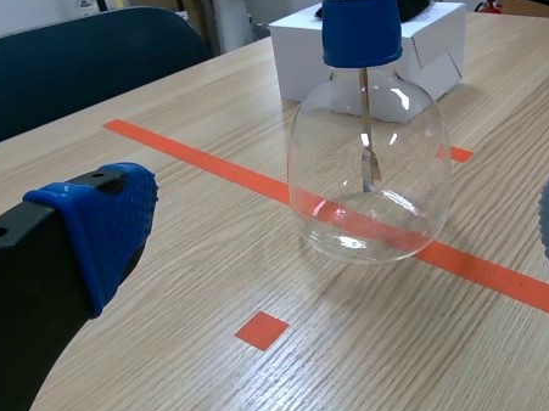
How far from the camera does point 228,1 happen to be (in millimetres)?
2224

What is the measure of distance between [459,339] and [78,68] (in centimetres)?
53.6

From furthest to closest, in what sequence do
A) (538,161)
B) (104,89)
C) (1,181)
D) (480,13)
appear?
(480,13)
(104,89)
(1,181)
(538,161)

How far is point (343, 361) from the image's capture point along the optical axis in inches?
8.75

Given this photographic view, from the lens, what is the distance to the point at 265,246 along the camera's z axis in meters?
0.301

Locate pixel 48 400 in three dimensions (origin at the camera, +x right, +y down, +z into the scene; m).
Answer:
(-0.104, 0.090, 0.228)

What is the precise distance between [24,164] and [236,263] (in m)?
0.264

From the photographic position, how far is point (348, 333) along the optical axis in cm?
23.5

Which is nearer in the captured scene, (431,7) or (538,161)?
(538,161)

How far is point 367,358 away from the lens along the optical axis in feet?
0.727

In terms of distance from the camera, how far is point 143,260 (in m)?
0.303

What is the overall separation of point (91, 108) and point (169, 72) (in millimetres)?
140

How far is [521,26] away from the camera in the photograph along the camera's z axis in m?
0.613

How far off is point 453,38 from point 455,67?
0.108 feet

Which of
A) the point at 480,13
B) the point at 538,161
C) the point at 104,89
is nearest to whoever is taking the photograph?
the point at 538,161

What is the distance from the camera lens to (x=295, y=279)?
272 millimetres

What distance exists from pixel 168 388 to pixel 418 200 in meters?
0.145

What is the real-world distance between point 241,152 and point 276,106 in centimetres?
9.7

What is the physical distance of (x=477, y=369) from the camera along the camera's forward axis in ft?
0.683

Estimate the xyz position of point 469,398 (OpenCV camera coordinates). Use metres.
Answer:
(0.082, 0.081, 0.198)

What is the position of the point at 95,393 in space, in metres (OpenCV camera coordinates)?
(-0.082, 0.087, 0.227)

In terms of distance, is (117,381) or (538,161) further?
(538,161)

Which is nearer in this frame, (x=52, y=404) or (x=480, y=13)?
(x=52, y=404)
